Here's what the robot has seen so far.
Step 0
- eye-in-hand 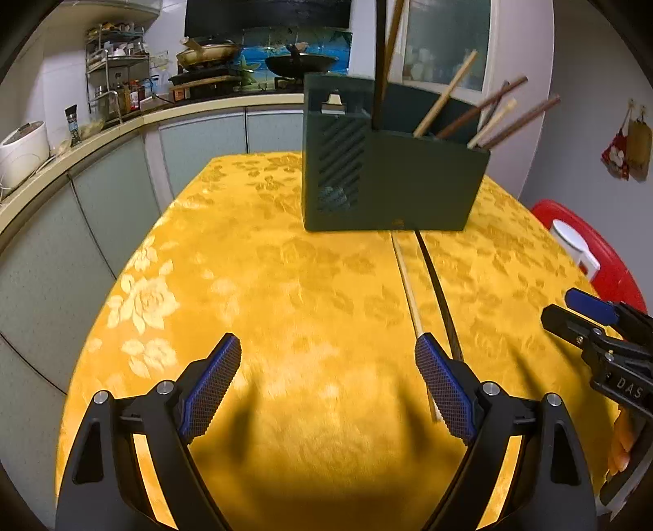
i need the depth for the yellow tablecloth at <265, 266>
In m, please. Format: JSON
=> {"value_m": 0.225}
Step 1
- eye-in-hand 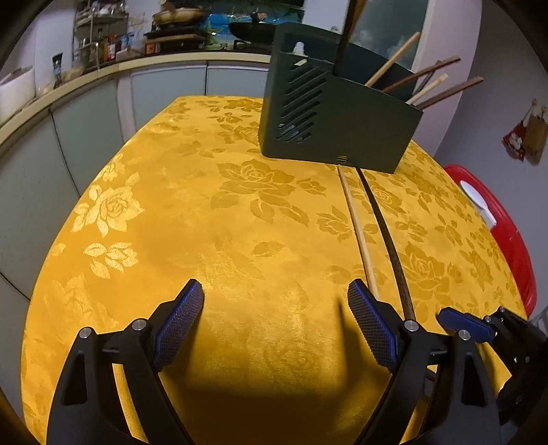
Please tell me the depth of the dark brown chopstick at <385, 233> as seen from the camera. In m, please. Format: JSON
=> {"value_m": 0.187}
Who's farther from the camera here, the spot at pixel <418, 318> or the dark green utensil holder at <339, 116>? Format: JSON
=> {"value": "dark green utensil holder at <339, 116>"}
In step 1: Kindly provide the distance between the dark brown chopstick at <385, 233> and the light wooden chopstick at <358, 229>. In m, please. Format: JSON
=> {"value_m": 0.033}
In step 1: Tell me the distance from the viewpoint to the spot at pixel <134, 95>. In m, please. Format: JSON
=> {"value_m": 0.663}
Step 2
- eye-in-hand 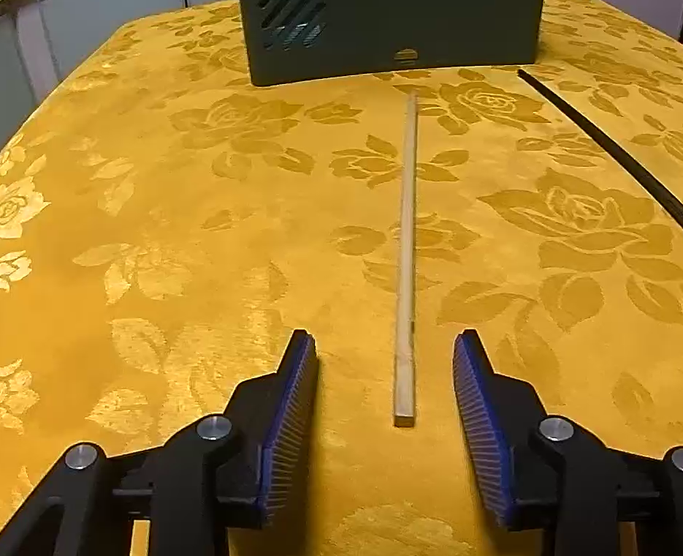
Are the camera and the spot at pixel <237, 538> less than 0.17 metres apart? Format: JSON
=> {"value": true}
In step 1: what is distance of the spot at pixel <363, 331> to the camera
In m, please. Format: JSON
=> {"value_m": 0.089}
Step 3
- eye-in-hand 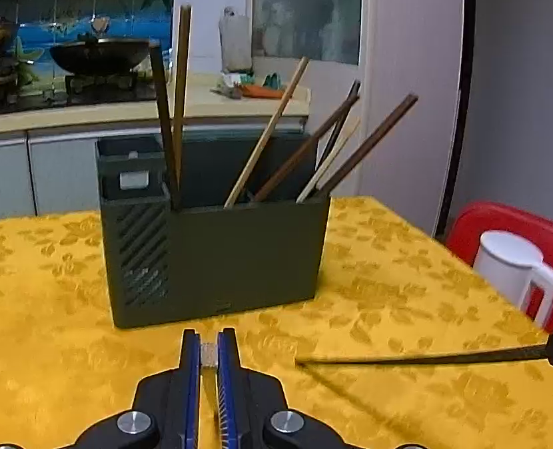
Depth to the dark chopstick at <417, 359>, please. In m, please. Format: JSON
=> {"value_m": 0.346}
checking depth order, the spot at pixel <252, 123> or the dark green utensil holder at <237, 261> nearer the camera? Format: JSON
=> {"value": "dark green utensil holder at <237, 261>"}
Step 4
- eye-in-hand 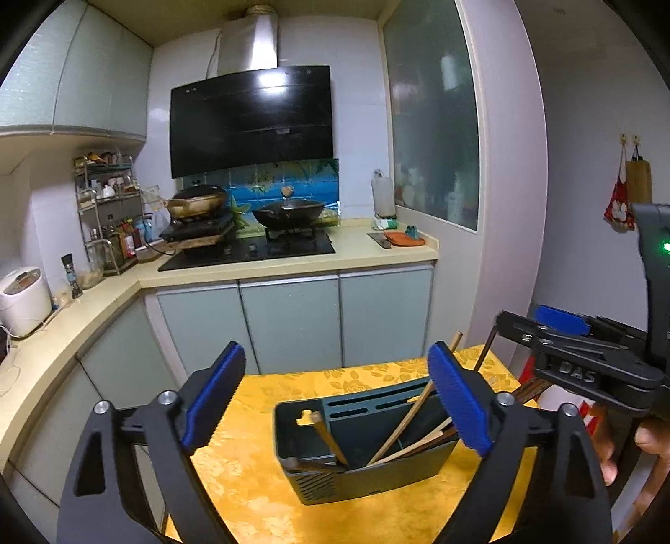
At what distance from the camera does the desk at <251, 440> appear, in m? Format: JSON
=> {"value_m": 0.361}
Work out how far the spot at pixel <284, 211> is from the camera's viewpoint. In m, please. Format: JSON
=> {"value_m": 0.937}
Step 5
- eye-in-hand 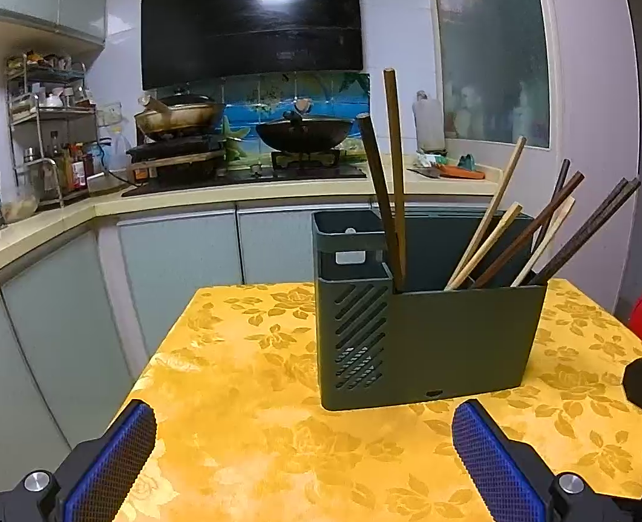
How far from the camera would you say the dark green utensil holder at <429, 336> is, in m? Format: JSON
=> {"value_m": 0.295}
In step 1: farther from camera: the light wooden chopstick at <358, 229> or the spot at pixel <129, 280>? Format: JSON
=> {"value": "light wooden chopstick at <358, 229>"}
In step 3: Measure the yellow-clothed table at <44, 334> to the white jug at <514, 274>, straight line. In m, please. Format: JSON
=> {"value_m": 0.698}
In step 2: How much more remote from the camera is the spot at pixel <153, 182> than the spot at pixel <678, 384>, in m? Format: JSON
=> {"value_m": 0.093}
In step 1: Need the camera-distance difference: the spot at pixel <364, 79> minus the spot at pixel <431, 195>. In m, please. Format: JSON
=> {"value_m": -0.065}
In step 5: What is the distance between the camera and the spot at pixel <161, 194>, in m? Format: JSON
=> {"value_m": 0.973}
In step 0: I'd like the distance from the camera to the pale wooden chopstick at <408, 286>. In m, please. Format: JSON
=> {"value_m": 0.214}
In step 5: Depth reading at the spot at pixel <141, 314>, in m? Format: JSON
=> {"value_m": 1.069}
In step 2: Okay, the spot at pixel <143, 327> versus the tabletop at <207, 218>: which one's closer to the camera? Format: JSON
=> {"value": "spot at pixel <143, 327>"}
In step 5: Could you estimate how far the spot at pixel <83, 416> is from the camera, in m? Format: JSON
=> {"value_m": 0.799}
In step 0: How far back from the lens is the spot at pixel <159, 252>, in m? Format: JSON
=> {"value_m": 0.230}
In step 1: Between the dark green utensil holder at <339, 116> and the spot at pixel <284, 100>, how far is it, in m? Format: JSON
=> {"value_m": 0.067}
